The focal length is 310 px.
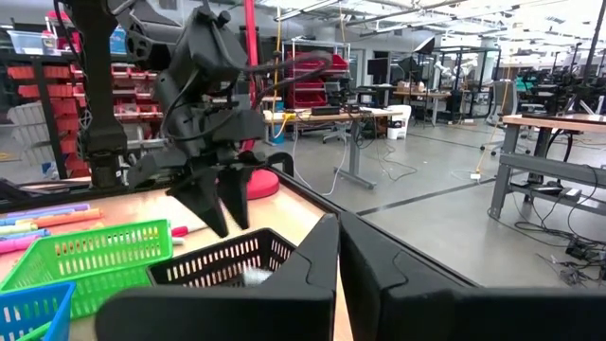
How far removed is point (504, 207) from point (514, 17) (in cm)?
400.5

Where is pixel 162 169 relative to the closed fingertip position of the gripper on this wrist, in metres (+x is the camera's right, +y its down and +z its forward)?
(-0.140, -0.020, 0.173)

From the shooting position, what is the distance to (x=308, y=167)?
3.675 metres

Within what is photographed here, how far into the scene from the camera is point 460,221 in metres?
2.312

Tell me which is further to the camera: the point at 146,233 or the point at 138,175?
the point at 146,233

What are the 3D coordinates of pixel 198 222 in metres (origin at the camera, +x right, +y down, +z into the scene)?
(-0.186, 0.091, 0.545)

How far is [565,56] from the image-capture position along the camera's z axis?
4.653 metres

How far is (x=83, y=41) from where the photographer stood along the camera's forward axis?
516 mm

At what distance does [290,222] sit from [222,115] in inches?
10.46

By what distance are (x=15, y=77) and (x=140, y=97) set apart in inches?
29.97

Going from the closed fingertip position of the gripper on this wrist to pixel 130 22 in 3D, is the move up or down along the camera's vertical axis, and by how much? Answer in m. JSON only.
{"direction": "up", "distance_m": 0.195}

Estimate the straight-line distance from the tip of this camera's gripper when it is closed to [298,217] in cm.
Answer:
46.0

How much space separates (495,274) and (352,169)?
177.4 cm

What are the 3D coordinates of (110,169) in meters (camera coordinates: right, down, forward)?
(-0.410, -0.003, 0.650)

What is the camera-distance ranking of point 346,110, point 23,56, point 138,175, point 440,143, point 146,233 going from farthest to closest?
point 440,143 > point 346,110 > point 23,56 > point 146,233 > point 138,175

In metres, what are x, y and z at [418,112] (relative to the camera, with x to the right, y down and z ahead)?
(2.154, -1.095, 5.772)

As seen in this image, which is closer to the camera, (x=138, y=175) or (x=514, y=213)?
(x=138, y=175)

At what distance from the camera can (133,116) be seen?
6.646 feet

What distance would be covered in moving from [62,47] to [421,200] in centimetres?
300.7

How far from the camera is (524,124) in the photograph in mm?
1853

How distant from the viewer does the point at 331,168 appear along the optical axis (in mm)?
3629

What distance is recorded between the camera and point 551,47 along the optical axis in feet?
15.936

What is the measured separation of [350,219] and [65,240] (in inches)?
16.88

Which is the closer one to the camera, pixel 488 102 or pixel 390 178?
pixel 390 178

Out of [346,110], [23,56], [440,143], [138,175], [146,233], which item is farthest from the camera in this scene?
[440,143]

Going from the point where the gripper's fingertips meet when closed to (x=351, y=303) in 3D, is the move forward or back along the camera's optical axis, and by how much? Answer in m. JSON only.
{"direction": "back", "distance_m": 0.025}

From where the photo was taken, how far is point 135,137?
2.122 m
